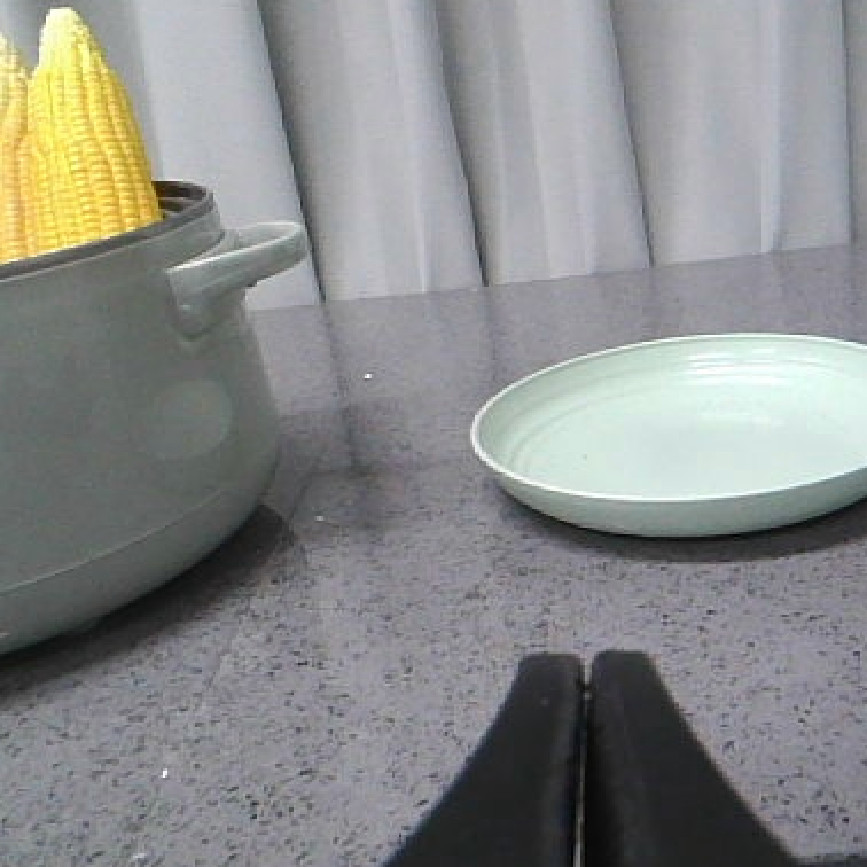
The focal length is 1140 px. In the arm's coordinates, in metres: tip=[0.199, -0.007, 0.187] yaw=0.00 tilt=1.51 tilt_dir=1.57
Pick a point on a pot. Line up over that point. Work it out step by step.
Pot: at (65, 418)
Spot straight below the gripper: below the picture
Gap right in the picture ≈ -0.169 m
Gap up in the picture ≈ 0.246 m
Picture right, in the arm's axes = (cos(yaw), sin(yaw)) = (cos(0.00), sin(0.00)) = (1.000, 0.000)
Picture up, in the arm's axes = (-sin(yaw), cos(yaw)) = (0.000, 1.000)
Move = gap right * picture right + gap up * picture up = -0.169 * (1.000, 0.000) + 0.246 * (0.000, 1.000) = (-0.169, 0.246) m
New position = tip + move = (0.199, -0.007) + (-0.169, 0.246) = (0.030, 0.239) m
Distance to move = sqrt((-0.169)^2 + 0.246^2) = 0.298 m
Lined up to begin with (within 0.02 m)? 0.298 >= 0.02, so no
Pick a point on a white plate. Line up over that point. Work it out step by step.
White plate: at (691, 436)
Spot straight below the gripper: below the picture
Gap right in the picture ≈ 0.040 m
Gap up in the picture ≈ 0.373 m
Picture right, in the arm's axes = (cos(yaw), sin(yaw)) = (cos(0.00), sin(0.00)) = (1.000, 0.000)
Picture up, in the arm's axes = (-sin(yaw), cos(yaw)) = (0.000, 1.000)
Move = gap right * picture right + gap up * picture up = 0.040 * (1.000, 0.000) + 0.373 * (0.000, 1.000) = (0.040, 0.373) m
New position = tip + move = (0.199, -0.007) + (0.040, 0.373) = (0.239, 0.366) m
Distance to move = sqrt(0.040^2 + 0.373^2) = 0.375 m
Lined up to begin with (within 0.02 m)? 0.375 >= 0.02, so no
